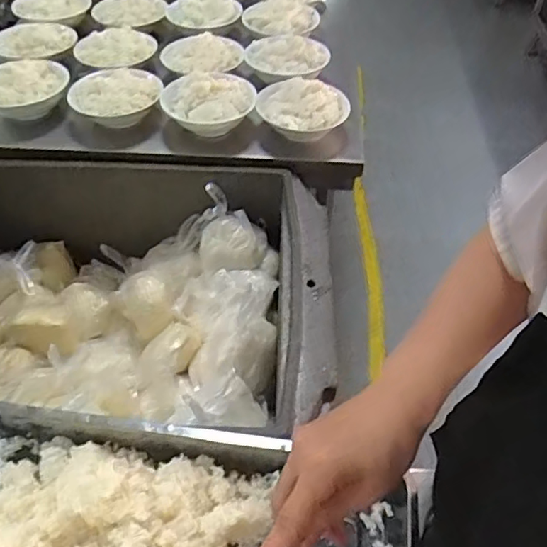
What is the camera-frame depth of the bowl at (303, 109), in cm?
103.4
